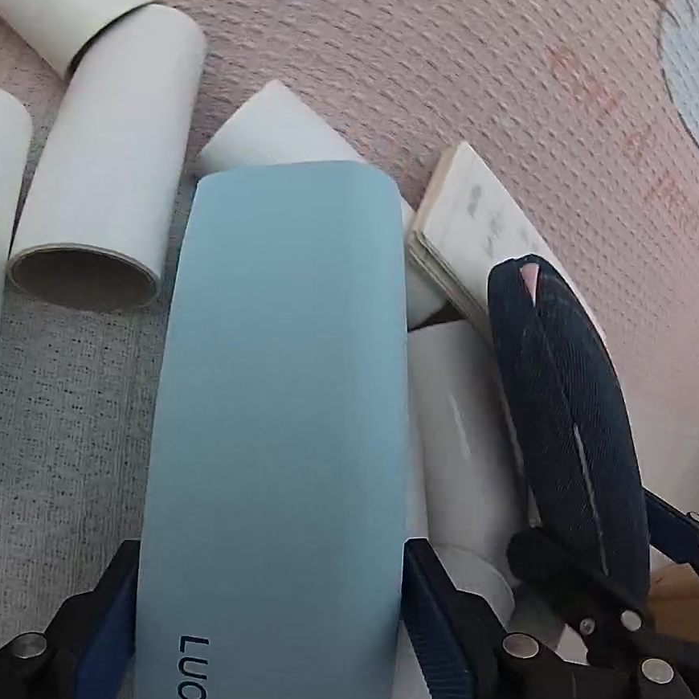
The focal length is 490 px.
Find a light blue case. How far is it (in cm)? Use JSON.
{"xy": [275, 505], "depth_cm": 9.3}
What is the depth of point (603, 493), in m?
0.12
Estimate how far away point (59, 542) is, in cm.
10.5
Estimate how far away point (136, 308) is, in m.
0.12
